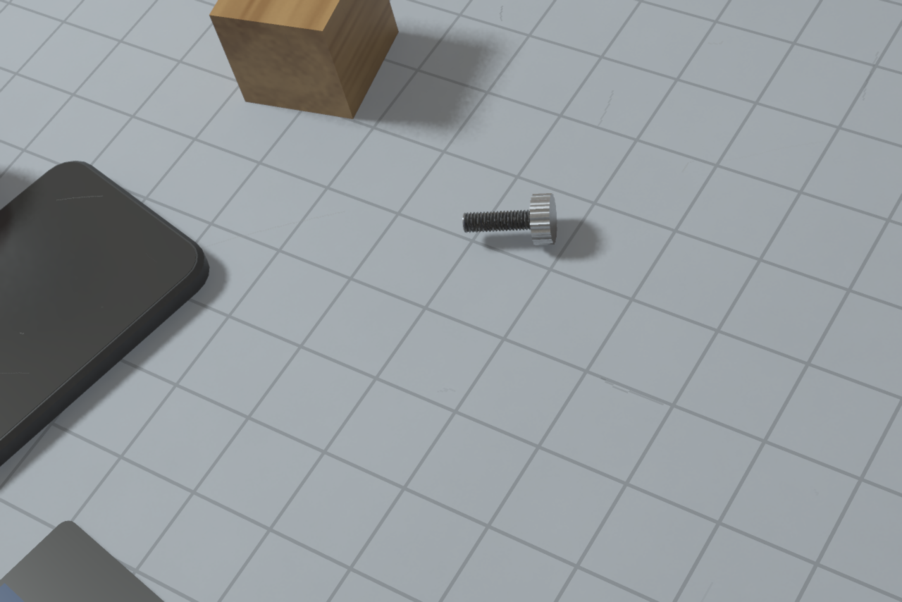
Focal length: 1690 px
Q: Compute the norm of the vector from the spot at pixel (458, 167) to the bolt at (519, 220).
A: Just about 3.7 cm.
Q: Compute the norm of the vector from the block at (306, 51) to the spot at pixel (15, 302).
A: Just about 11.2 cm.
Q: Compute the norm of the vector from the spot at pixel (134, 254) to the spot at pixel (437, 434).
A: Just about 11.2 cm.
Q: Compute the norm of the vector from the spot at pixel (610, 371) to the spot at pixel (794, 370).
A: Just about 4.8 cm.
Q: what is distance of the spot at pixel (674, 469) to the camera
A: It's roughly 42.6 cm from the lens.
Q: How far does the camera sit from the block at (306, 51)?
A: It's 50.1 cm away.
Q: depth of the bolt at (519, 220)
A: Its depth is about 47.3 cm.
